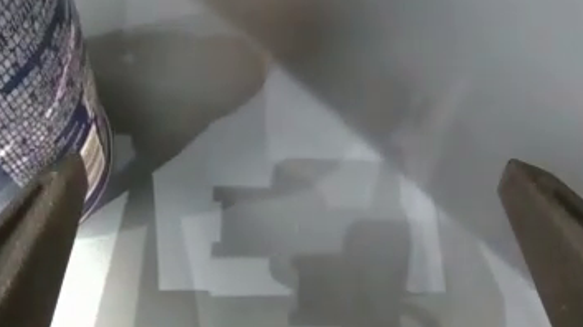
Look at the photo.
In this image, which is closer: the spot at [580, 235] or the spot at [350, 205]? The spot at [580, 235]
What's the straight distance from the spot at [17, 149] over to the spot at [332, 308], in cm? 13.7 centimetres
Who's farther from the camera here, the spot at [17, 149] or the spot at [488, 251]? The spot at [488, 251]
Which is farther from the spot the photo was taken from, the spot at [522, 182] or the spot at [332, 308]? The spot at [332, 308]
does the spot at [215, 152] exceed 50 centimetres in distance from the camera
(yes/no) No
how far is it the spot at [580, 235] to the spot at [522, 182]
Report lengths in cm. 2.0 centimetres
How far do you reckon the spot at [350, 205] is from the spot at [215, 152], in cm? 6.2 centimetres
